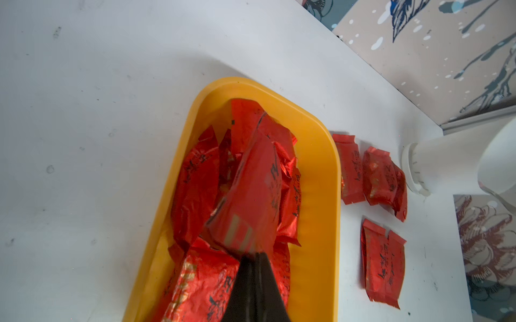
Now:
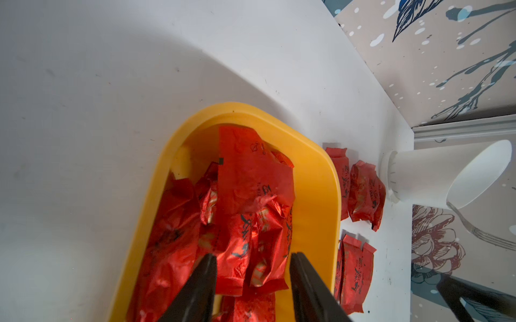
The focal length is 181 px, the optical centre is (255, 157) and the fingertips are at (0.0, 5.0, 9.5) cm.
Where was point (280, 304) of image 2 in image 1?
[295, 262]
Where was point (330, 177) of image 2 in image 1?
[327, 144]
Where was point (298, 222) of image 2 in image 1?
[306, 189]
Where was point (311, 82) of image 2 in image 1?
[313, 81]
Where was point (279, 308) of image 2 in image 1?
[293, 265]
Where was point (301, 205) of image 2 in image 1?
[308, 174]
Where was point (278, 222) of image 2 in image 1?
[285, 182]
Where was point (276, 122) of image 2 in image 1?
[272, 93]
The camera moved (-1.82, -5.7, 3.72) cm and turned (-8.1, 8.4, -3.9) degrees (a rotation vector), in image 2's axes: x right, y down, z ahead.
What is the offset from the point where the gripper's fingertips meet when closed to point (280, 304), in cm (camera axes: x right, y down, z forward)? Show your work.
In image 1: (295, 262)
Lens distortion: small
With the camera's turn undone = (295, 262) rotated by (8.1, -8.4, 3.9) degrees = (260, 230)
Shift in y = 230 - 304 = -74 px
Pixels from centre = 230 - 157 = 73 px
Depth = (focal length * move down - pixels from centre * move ahead) / shift = (181 * (-5.7) - 73 * 3.72) / (-74) = (-1031.7 - 271.56) / (-74) = -1303.26 / (-74) = 17.6 cm
Right of the camera: about 2.5 cm
Down from the camera: about 13.4 cm
Offset = (right, down, depth) - fingertips = (2.5, 13.4, 17.6) - (0.0, 5.0, 9.5) = (2.5, 8.4, 8.1) cm
Between the fingers? no
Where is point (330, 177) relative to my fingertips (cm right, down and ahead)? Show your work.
In image 1: (327, 144)
Lens distortion: small
With the camera's turn undone = (327, 144) rotated by (8.1, -8.4, 3.9) degrees = (300, 123)
Shift in y = 123 - 177 = -54 px
Pixels from centre = 123 - 157 = -34 px
Depth = (focal length * move down - pixels from centre * move ahead) / shift = (181 * (-5.7) - (-34) * 3.72) / (-54) = (-1031.7 - (-126.48)) / (-54) = -905.22 / (-54) = 16.8 cm
Right of the camera = (x - centre x) * depth / focal length = (330 - 255) * 16.8 / 181 = 7.0 cm
Down from the camera = (y - centre y) * depth / focal length = (177 - 157) * 16.8 / 181 = 1.9 cm
Offset = (right, down, depth) - fingertips = (7.0, 1.9, 16.8) - (0.0, 5.0, 9.5) = (7.0, -3.1, 7.3) cm
Between the fingers? no
